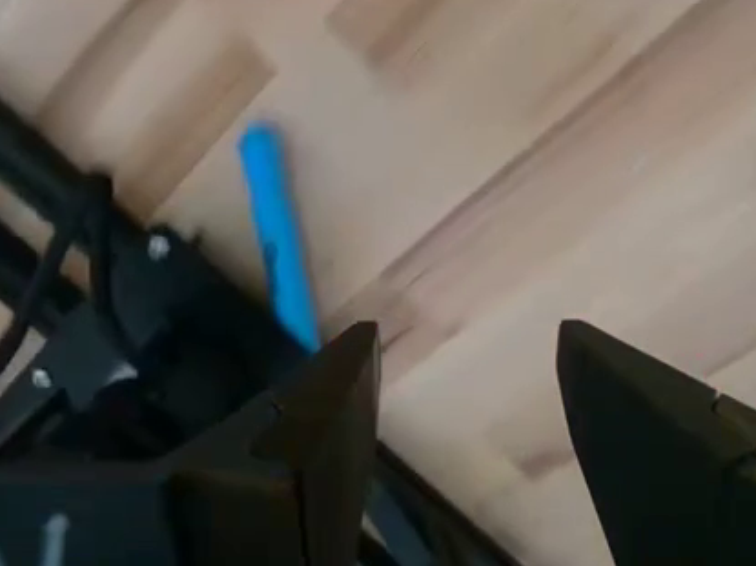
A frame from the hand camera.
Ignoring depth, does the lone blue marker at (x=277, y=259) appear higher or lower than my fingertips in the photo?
Higher.
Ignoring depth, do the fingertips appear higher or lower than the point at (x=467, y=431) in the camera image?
Higher.
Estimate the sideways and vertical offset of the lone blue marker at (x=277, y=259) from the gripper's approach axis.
73 mm left, then 37 mm down.
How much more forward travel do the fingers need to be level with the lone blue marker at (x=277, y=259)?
145 mm forward.
